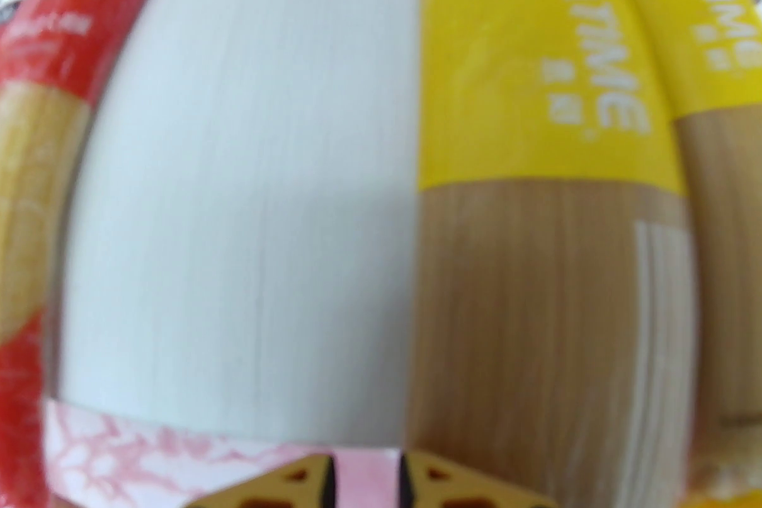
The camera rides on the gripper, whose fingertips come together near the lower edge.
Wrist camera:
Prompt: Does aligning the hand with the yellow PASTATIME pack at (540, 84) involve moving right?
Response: Yes.

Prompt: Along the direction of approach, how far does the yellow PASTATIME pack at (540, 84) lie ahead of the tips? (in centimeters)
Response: 5.5 cm.

